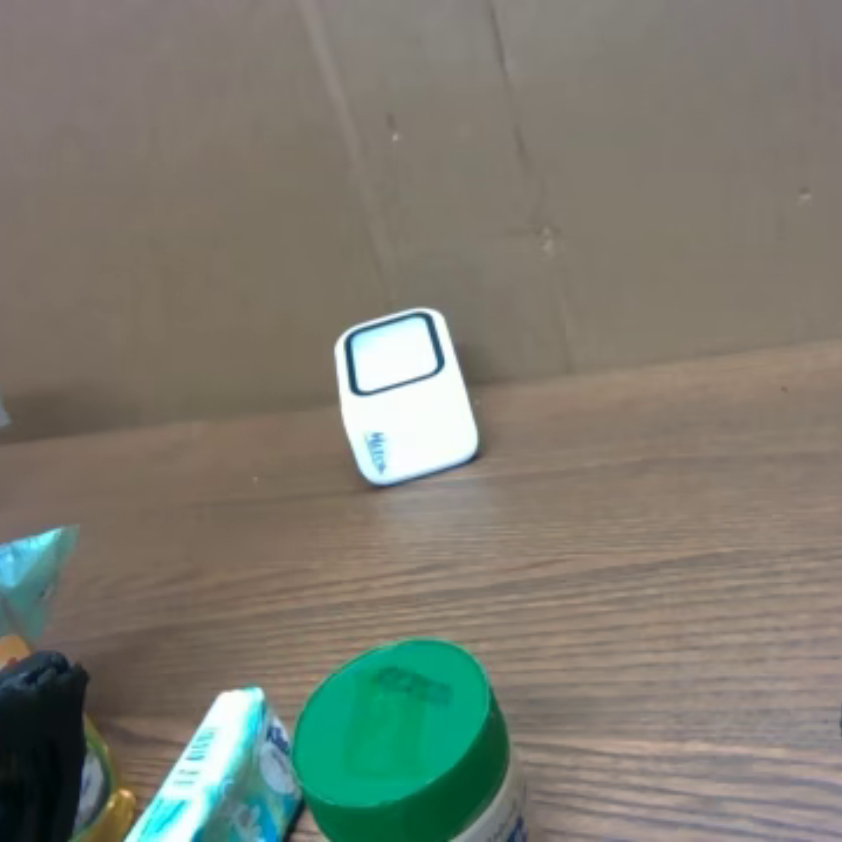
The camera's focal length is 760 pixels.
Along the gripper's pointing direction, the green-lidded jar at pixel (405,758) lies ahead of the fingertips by 3.5 in.
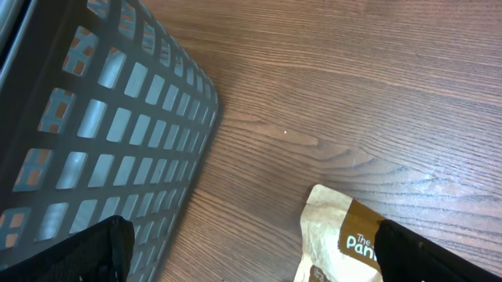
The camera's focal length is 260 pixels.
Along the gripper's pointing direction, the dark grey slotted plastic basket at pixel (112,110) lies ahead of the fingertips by 3.8 in.
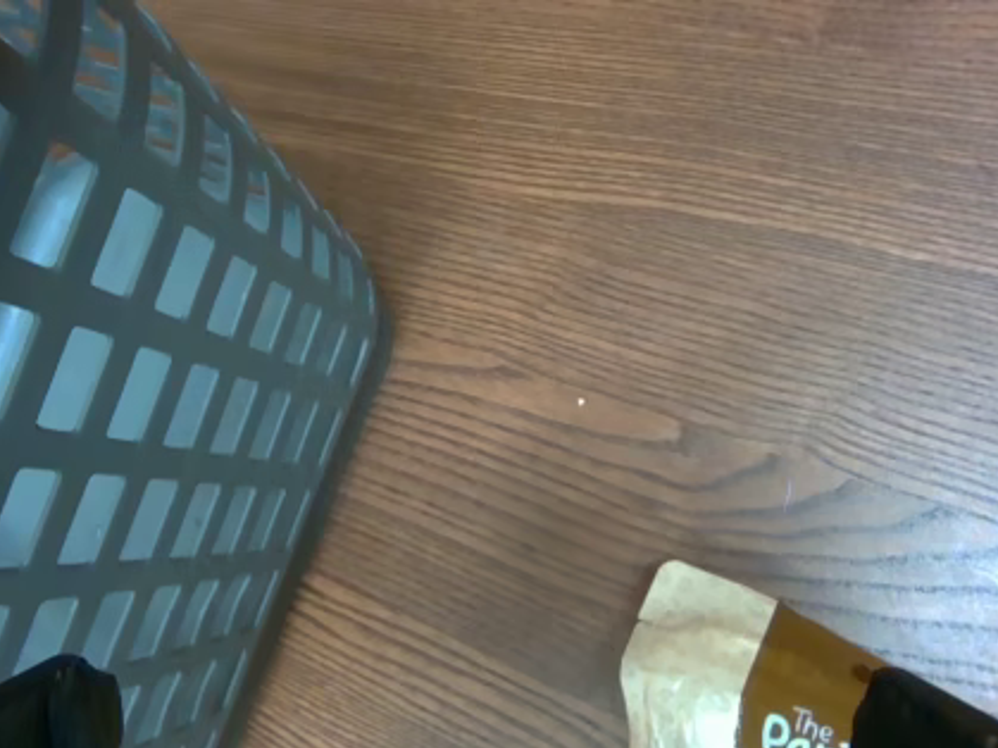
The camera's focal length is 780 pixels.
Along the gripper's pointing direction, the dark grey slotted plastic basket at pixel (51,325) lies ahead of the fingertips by 3.8 in.
